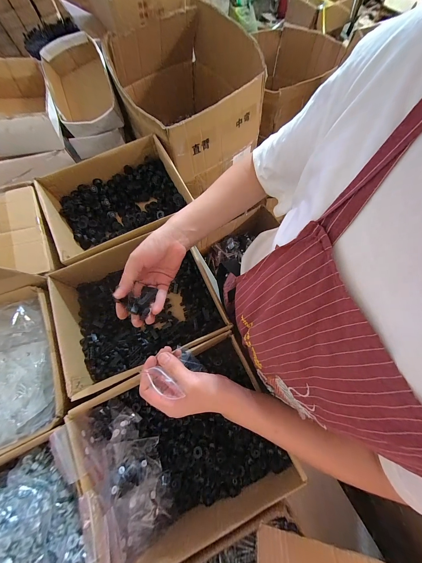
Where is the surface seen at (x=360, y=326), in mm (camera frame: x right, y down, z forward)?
(124, 38, 177)

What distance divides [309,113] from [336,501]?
2.150 ft

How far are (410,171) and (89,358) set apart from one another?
52.8cm

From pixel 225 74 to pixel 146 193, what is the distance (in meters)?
0.69

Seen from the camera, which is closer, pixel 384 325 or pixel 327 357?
pixel 384 325

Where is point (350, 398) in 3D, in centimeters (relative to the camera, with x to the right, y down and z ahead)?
(12.6, 10.6, 19.3)

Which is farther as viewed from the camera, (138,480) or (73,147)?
(73,147)

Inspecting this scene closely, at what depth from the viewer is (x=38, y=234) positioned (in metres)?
0.46

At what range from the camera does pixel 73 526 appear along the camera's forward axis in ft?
1.07

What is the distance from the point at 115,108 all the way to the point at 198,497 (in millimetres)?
896

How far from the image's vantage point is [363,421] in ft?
0.62

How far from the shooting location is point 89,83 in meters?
0.67

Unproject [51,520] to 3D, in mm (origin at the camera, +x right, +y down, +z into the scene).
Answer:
(-243, 362, 322)

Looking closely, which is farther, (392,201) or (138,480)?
(138,480)

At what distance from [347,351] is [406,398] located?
0.05 metres

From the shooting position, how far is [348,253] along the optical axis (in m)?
0.17

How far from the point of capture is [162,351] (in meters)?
0.31

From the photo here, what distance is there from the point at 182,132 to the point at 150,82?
0.53 metres

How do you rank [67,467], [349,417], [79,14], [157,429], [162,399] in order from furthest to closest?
[79,14]
[157,429]
[67,467]
[162,399]
[349,417]

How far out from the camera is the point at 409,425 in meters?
0.16

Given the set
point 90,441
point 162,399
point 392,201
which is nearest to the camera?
point 392,201

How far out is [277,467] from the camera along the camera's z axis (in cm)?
36.1

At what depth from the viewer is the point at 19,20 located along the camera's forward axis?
127.0cm
